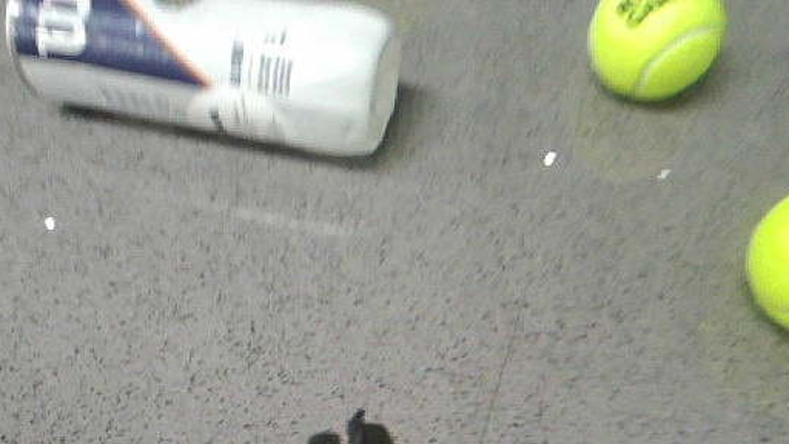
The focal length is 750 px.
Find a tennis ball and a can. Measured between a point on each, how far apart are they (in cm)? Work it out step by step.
Tennis ball: pixel (657, 25), depth ≈ 37.3 cm
Can: pixel (295, 71), depth ≈ 35.3 cm
Difference in the image plane ≈ 17.8 cm
Depth difference = 37.3 - 35.3 = 2.0 cm
Distance = √(difference in the image plane² + depth difference²) = √(17.8² + 2.0²) = 17.9 cm
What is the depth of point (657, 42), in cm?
37.5
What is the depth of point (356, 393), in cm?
32.3
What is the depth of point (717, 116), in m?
0.409
